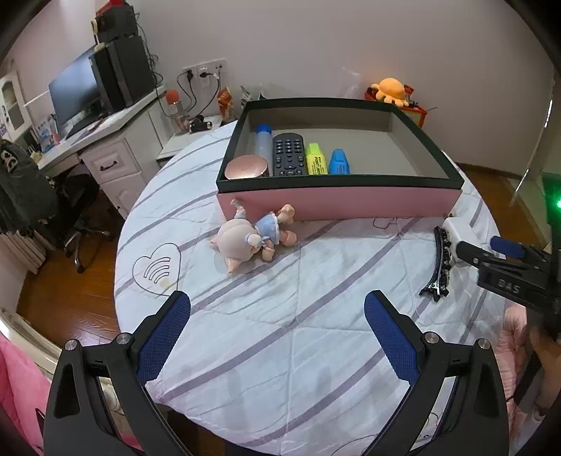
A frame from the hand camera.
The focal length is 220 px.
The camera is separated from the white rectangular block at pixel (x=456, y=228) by 17.9 centimeters.
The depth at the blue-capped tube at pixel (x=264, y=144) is 28.5 centimeters.
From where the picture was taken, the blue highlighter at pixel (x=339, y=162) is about 25.6 centimeters away.
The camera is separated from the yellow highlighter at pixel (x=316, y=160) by 26.4 centimeters.
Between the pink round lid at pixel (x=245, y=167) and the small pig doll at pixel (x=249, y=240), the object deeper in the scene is the pink round lid.
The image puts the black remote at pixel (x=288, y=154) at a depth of 27.1 centimeters.
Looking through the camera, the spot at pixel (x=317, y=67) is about 88.5 centimeters away.
